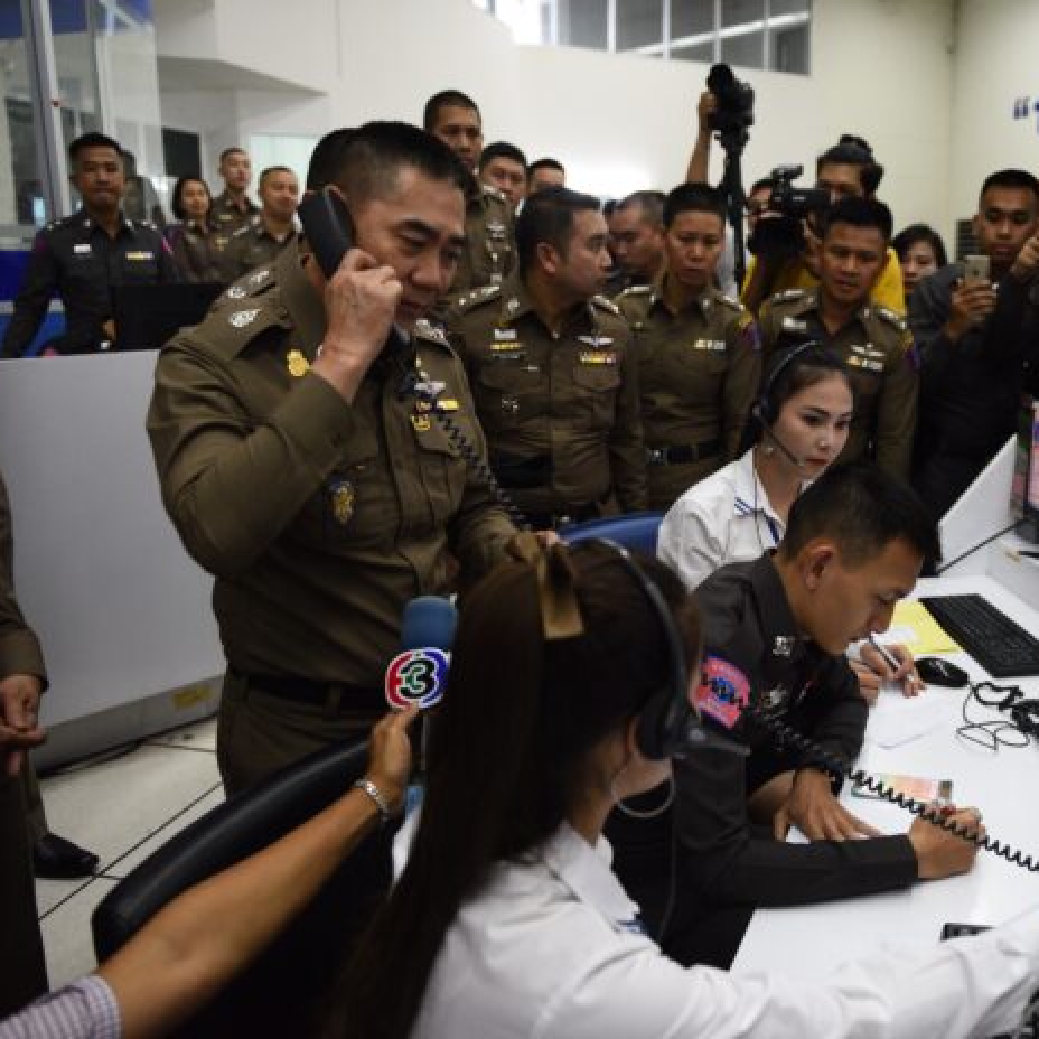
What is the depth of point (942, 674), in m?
1.861
